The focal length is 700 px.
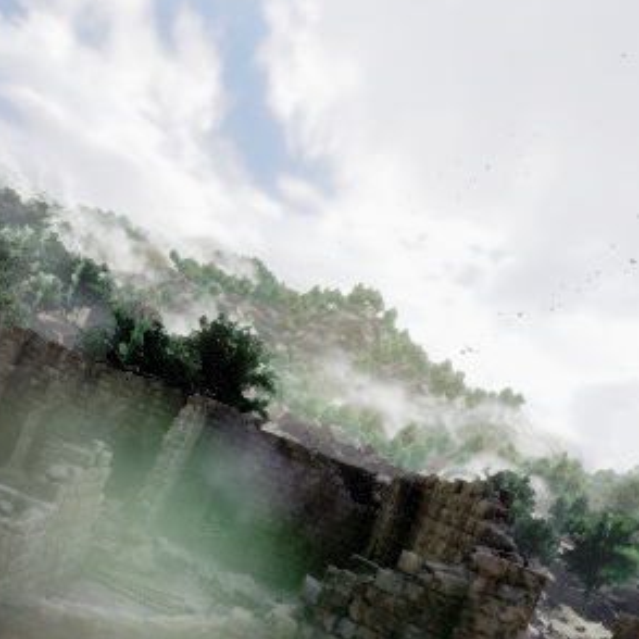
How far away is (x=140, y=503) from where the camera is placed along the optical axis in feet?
87.7

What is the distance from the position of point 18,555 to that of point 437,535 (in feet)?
34.3

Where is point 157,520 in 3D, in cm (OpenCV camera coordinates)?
(-729, 918, 2988)

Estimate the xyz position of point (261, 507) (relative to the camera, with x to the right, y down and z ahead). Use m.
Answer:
(-2.78, 9.23, 32.31)

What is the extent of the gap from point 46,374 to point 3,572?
22.1m

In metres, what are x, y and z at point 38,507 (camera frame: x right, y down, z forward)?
(-5.92, 4.01, 13.90)

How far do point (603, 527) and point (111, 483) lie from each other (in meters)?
60.3

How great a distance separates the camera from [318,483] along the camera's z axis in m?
32.6

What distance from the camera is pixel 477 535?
14.8 m

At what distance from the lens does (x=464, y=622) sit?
41.7 ft

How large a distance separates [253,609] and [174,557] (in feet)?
12.0

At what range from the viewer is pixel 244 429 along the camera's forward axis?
33.1 metres

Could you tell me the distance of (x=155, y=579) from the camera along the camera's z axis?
23.3 meters

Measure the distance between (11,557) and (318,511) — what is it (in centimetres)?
2113

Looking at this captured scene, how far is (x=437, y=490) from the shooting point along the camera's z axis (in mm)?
20489

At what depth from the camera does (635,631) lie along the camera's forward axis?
4740 centimetres

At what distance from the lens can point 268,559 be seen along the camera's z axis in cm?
3184

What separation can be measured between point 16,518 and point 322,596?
651 cm
